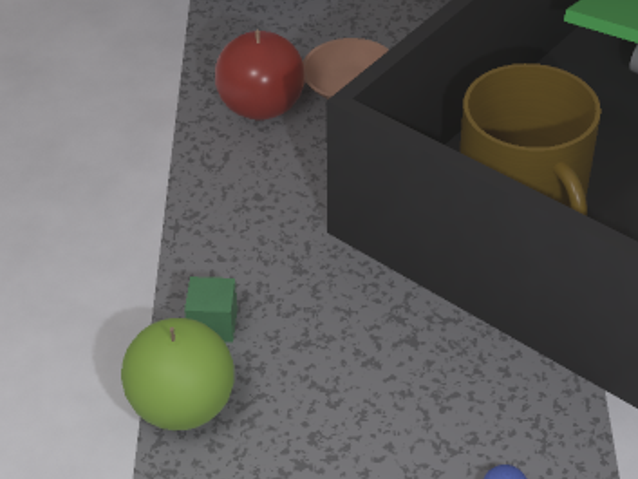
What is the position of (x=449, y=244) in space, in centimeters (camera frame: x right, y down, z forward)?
(8.3, 0.3, 91.3)

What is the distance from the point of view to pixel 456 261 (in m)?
0.918

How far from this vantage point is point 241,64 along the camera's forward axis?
1.038m

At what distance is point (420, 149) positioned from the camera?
0.876 m

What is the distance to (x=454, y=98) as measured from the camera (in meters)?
1.030

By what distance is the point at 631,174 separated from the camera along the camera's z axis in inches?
40.48

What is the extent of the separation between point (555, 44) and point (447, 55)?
0.570ft

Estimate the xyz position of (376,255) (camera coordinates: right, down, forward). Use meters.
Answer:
(0.039, 0.011, 0.972)

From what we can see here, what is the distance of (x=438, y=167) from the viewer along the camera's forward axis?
0.875 meters

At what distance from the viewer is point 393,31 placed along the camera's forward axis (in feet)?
3.788

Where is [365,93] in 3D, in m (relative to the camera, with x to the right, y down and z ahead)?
(0.030, -0.095, 0.921)

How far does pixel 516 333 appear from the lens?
3.022 ft

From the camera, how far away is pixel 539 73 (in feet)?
3.193
